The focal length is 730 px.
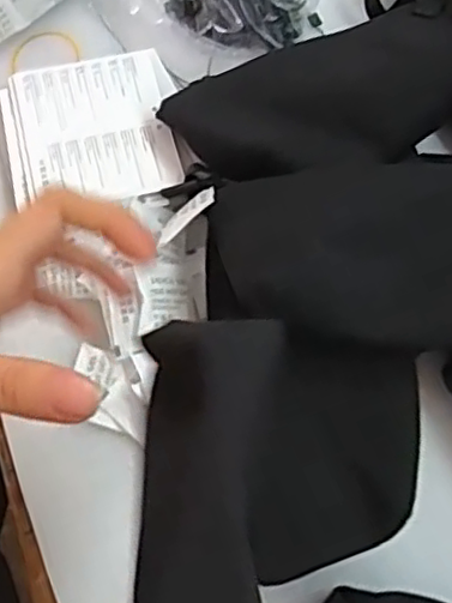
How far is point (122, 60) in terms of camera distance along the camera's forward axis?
455 millimetres

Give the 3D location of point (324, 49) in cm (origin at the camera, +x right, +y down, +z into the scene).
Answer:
(6.4, -16.3, 46.4)

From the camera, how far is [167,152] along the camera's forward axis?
1.445 feet

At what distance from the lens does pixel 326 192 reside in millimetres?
386

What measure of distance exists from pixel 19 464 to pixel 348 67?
0.306 m

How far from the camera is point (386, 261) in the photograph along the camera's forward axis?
380 millimetres

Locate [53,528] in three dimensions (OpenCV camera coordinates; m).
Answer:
(-0.088, 0.111, 0.387)

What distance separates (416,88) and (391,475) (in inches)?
8.88

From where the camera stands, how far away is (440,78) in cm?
45.1

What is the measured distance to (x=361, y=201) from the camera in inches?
15.09

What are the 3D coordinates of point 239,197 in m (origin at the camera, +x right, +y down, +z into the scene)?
(0.007, -0.059, 0.406)

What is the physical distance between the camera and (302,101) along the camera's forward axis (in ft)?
1.469

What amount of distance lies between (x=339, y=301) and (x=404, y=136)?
0.455ft

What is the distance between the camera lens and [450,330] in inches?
14.99

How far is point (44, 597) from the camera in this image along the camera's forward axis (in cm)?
39.1
